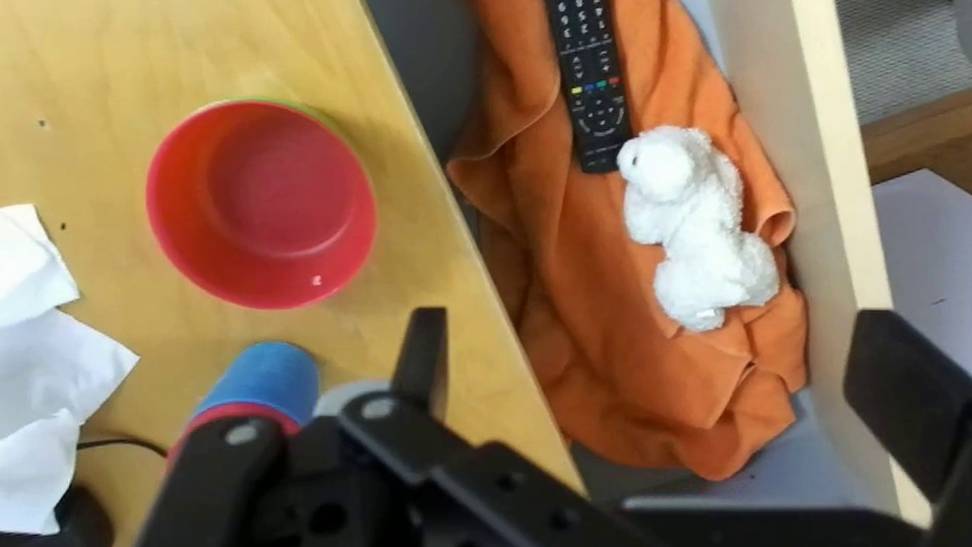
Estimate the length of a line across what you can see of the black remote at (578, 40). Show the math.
Real span ≈ 5.1 cm
Edge pixels: (554, 45), (615, 35)
Apparent span = √((615 − 554)² + (45 − 35)²) = 62 px
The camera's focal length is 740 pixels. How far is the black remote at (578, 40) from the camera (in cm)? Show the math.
Distance = focal length × real span ÷ apparent span = 740 × 5.1 ÷ 62 = 60.9 cm
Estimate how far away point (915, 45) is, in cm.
123.2
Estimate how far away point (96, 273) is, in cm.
45.5
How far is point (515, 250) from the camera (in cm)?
70.3
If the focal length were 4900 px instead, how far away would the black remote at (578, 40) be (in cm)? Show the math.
Distance = focal length × real span ÷ apparent span = 4900 × 5.1 ÷ 62 = 403.1 cm
